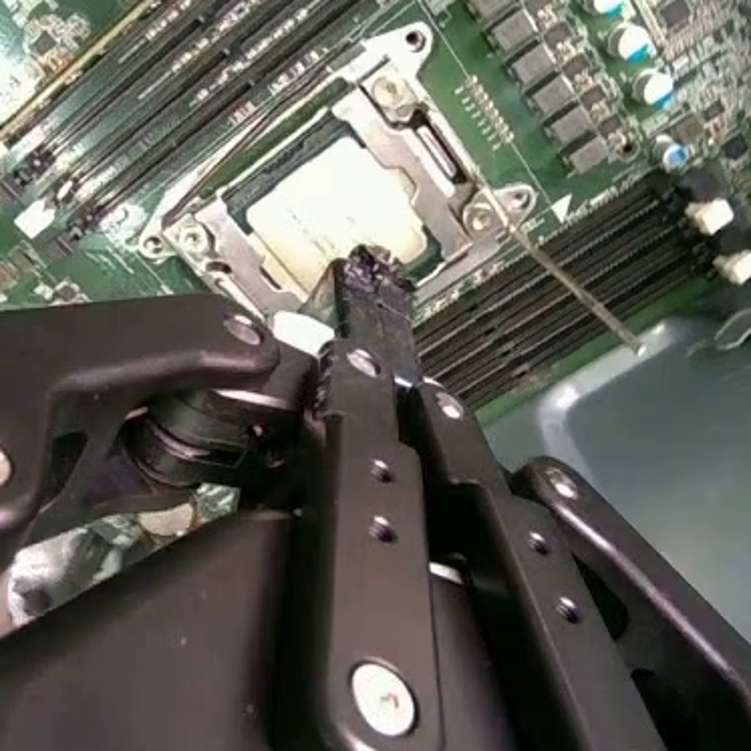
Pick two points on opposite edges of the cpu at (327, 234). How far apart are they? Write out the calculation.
Physical span ≈ 4.0 cm
Opposite edges: (285, 263), (402, 185)
Apparent span = sqrt((402 - 285)^2 + (263 - 185)^2) = 141 px
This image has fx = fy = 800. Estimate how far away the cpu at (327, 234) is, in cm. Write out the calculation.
Depth = focal length * physical span / apparent span = 800 * 4.0 / 141 = 22.7 cm
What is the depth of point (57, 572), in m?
0.333
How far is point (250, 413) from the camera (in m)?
0.111
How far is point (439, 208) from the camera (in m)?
0.227
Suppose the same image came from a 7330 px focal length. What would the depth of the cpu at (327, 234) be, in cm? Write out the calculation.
Depth = focal length * physical span / apparent span = 7330 * 4.0 / 141 = 207.9 cm
